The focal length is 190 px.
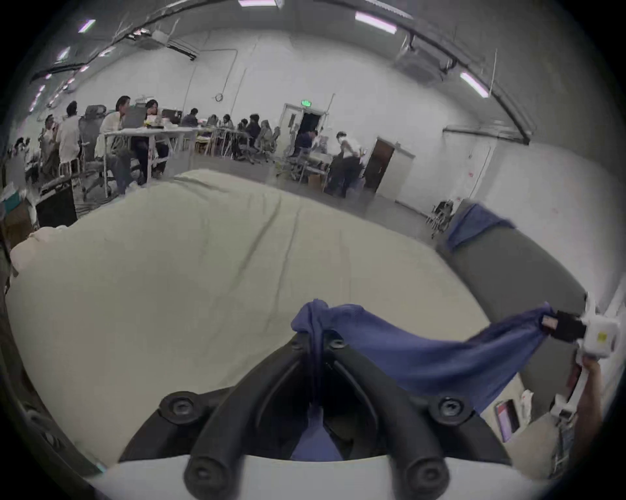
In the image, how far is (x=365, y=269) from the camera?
2.320 feet

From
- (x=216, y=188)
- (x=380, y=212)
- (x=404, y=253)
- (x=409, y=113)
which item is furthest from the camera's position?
(x=409, y=113)

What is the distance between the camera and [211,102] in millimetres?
5018

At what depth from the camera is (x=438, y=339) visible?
1.611 feet

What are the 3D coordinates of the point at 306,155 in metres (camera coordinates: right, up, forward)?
(-0.132, 1.902, 3.409)

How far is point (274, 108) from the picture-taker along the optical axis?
211.32 inches

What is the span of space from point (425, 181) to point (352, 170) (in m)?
4.691

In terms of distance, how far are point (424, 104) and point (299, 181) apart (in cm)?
622.7

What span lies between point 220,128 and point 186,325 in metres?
5.377

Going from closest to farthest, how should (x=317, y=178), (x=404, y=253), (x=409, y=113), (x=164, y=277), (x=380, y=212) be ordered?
(x=164, y=277), (x=404, y=253), (x=317, y=178), (x=380, y=212), (x=409, y=113)

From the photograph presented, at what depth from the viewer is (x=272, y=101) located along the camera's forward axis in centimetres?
520.9

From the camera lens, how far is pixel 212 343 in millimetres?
289

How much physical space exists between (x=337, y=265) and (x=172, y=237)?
566mm

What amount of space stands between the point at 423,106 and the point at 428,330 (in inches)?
324.65

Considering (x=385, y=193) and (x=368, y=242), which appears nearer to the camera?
(x=368, y=242)

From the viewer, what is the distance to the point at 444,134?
530.9 centimetres

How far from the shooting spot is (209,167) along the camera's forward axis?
306.6 cm

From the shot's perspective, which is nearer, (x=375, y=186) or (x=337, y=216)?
(x=337, y=216)

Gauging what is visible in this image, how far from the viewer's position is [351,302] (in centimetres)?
52.2

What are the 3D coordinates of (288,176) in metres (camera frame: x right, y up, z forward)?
(-0.579, 1.728, 4.088)

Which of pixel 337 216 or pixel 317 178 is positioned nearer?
pixel 337 216

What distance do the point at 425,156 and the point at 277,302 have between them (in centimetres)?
815.9

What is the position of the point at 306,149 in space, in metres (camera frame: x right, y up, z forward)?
(-0.127, 2.044, 3.398)
